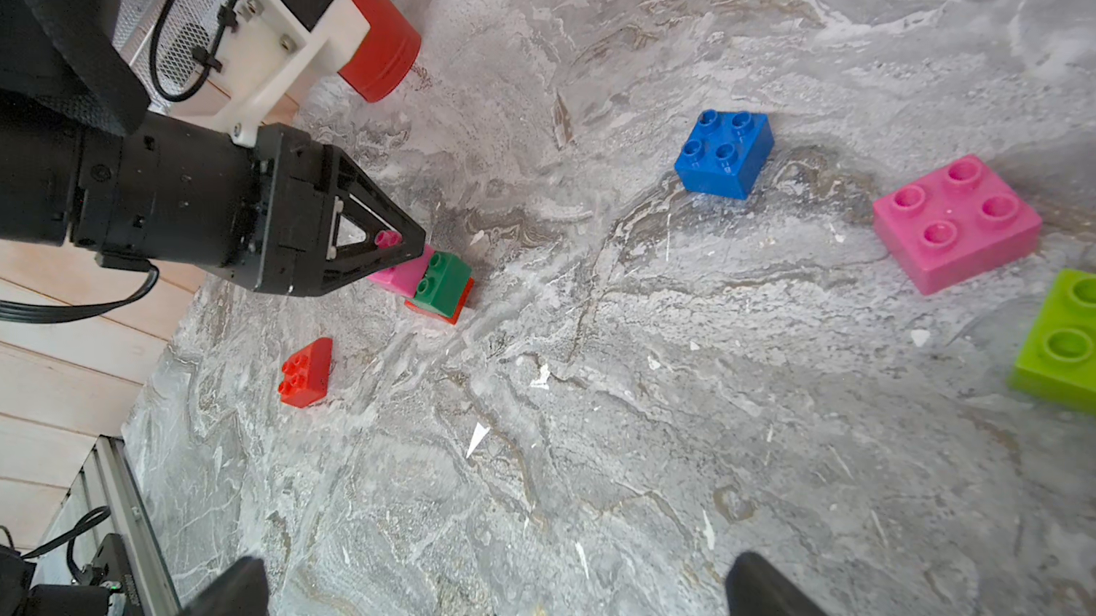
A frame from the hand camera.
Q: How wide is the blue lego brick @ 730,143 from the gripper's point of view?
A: About 1.4 in across.
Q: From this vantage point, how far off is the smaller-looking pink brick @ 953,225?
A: About 6.5 in.
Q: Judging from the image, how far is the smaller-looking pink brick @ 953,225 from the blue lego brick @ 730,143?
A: The distance is about 3.6 in.
